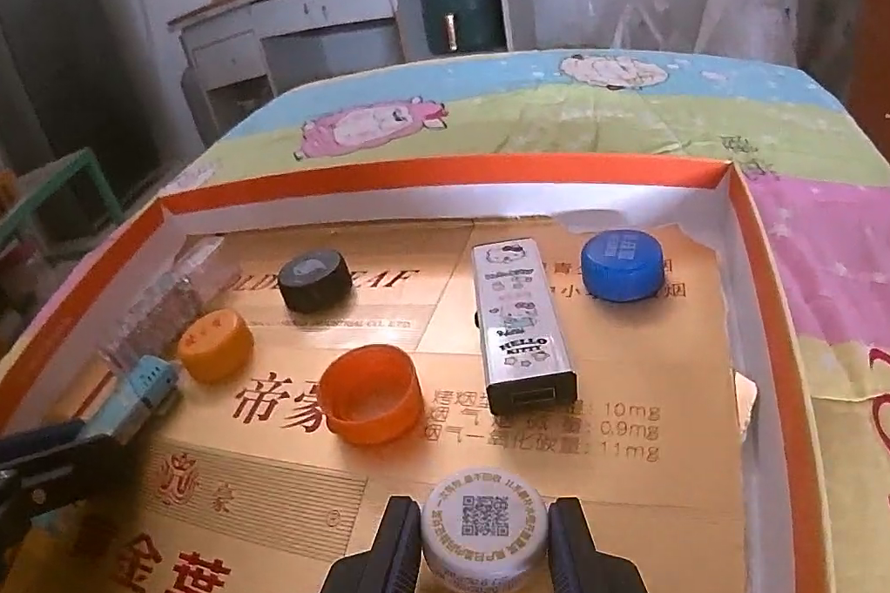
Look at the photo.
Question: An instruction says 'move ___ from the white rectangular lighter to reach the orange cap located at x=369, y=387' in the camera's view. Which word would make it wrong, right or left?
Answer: right

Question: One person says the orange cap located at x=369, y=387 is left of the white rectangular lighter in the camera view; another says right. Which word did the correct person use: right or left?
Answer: left

